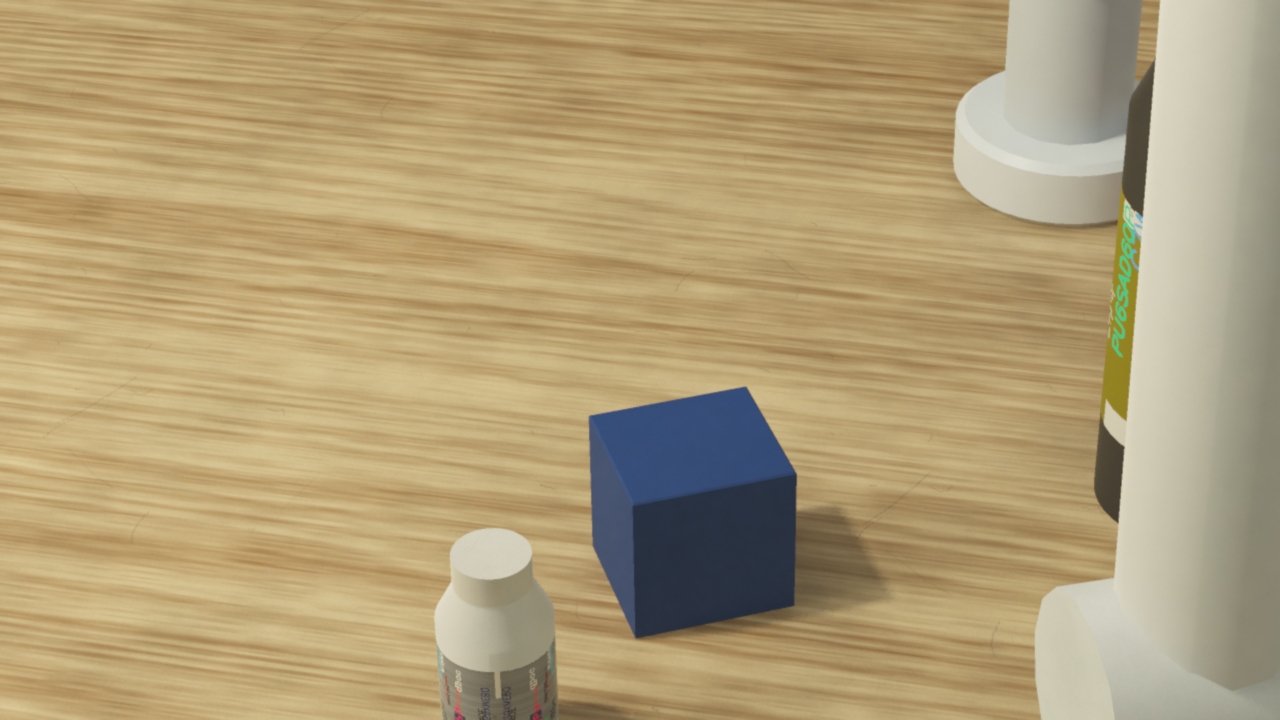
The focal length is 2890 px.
straight-line distance the box near x=692, y=511 to the bottle near x=495, y=633: 0.11 metres
measured depth of the box near x=692, y=511: 1.13 metres
the bottle near x=495, y=633 camera distance: 1.05 metres
the spot at x=582, y=167 camera distance: 1.46 metres
deeper of the spot at x=1145, y=148 and the spot at x=1038, y=147: the spot at x=1038, y=147
depth reading for the spot at x=231, y=539: 1.21 metres
the spot at x=655, y=531 depth from viewpoint: 1.13 metres
